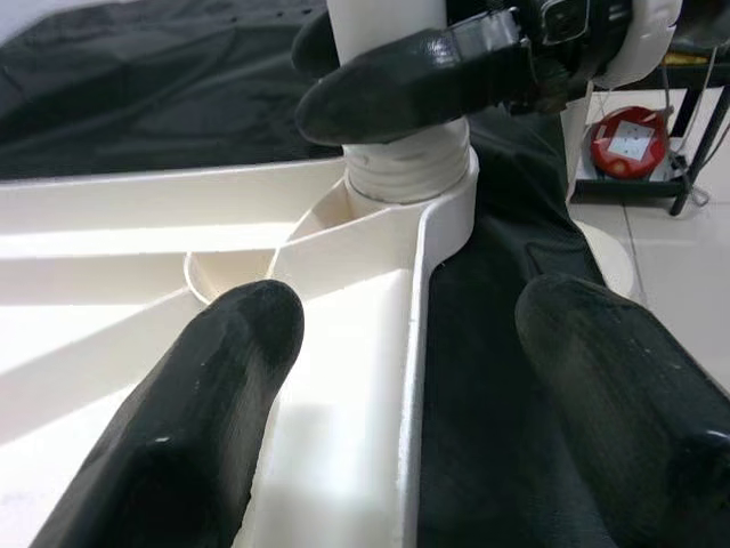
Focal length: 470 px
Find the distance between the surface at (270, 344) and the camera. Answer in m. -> Around 0.083 meters
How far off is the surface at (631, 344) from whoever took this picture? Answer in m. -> Around 0.068 meters
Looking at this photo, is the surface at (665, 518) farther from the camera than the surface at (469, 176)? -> No
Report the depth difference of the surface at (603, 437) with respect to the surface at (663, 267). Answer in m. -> Around -0.874 meters
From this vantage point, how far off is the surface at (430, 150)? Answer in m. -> Around 0.153 meters
